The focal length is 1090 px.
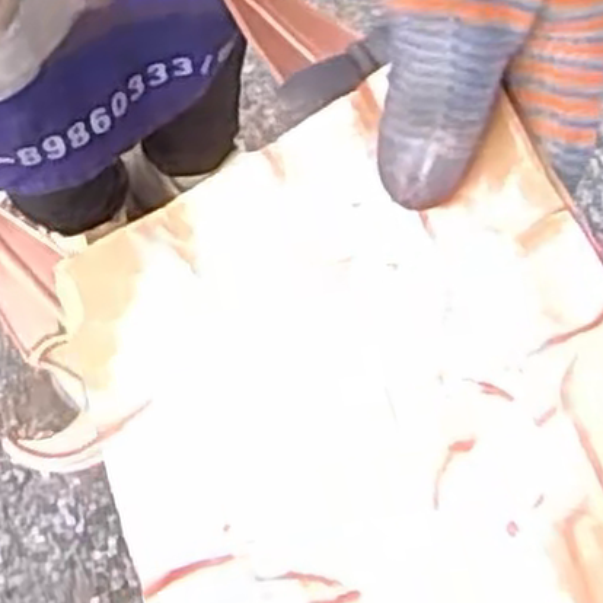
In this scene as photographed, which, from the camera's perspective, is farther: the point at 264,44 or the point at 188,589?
the point at 264,44

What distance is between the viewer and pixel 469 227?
28.5 cm

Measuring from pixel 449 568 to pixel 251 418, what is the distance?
0.229 ft

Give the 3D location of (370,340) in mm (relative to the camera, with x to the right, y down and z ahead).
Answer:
(19, 10, 298)

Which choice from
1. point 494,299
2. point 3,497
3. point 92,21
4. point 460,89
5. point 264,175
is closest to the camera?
point 460,89

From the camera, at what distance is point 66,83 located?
555 millimetres

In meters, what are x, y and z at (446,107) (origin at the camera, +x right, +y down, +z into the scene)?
(0.034, -0.046, 0.256)

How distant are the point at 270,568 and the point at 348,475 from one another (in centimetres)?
3.5

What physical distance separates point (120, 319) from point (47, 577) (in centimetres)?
71.0

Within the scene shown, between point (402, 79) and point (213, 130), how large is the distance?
0.708 metres

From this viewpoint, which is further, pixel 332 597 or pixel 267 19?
pixel 267 19

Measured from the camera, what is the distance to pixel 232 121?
3.109 feet

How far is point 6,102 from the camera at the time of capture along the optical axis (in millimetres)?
544

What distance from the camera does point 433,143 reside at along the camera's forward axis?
263mm

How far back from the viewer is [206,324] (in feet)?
1.050

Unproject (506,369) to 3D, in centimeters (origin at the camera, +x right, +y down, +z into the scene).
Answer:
(5.2, 1.7, 27.9)

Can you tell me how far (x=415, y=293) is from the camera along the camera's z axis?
29.3 centimetres

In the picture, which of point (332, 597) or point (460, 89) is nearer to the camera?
point (460, 89)

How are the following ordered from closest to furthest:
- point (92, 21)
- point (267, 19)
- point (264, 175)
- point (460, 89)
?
point (460, 89) → point (264, 175) → point (267, 19) → point (92, 21)

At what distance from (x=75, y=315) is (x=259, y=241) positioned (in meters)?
0.062

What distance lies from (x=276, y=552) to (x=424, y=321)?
0.077 metres

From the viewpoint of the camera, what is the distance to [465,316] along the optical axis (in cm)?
28.6

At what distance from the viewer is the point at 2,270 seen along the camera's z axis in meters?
0.388
